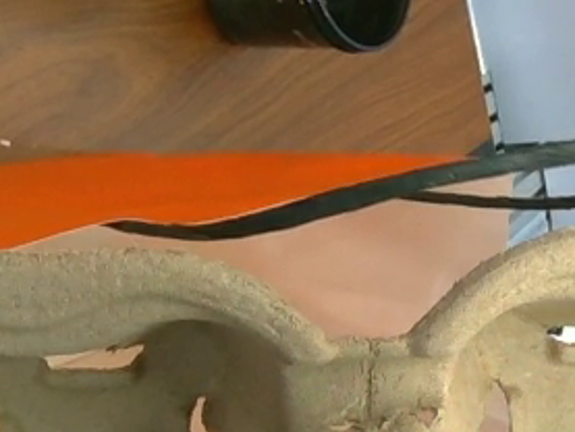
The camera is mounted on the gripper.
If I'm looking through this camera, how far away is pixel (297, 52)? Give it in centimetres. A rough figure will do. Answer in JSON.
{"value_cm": 58}
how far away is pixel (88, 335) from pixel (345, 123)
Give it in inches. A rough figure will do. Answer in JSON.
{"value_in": 20}
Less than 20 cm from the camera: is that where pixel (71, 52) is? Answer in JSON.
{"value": false}
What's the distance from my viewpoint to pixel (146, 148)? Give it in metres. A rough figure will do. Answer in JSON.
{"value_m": 0.50}
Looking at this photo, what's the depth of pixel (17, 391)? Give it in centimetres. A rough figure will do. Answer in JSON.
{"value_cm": 17}
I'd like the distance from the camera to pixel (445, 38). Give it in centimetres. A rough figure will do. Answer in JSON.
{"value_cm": 71}
